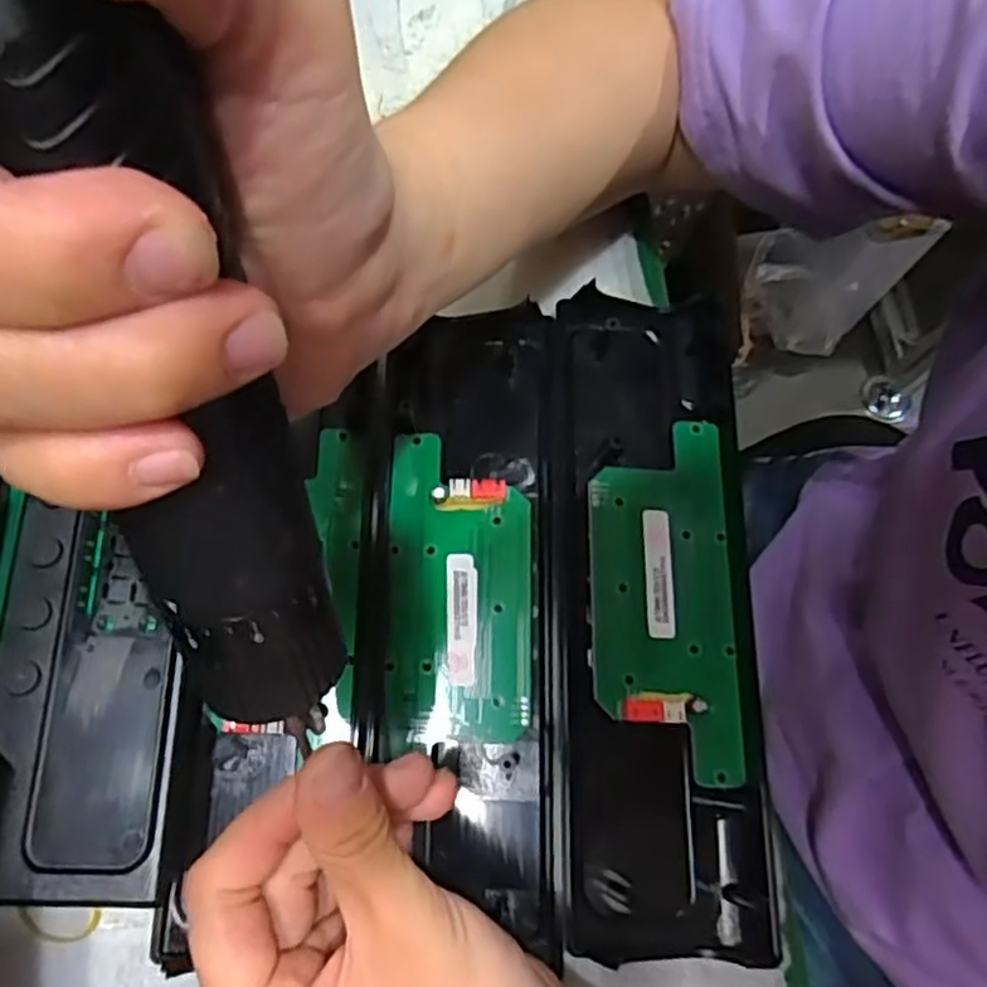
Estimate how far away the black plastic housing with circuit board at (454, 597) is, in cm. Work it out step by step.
Edge pixels: (521, 307), (534, 954)
Physical span: about 24.5 cm
Span in the image = sqrt((534 - 521)^2 + (954 - 307)^2) = 647 px
Focal length: about 780 px
Depth = focal length * physical span / span in the image = 780 * 24.5 / 647 = 29.5 cm
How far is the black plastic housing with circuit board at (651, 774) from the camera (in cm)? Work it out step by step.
Edge pixels: (651, 308), (673, 957)
Physical span: about 24.4 cm
Span in the image = sqrt((673 - 651)^2 + (957 - 308)^2) = 649 px
Depth = focal length * physical span / span in the image = 780 * 24.4 / 649 = 29.3 cm
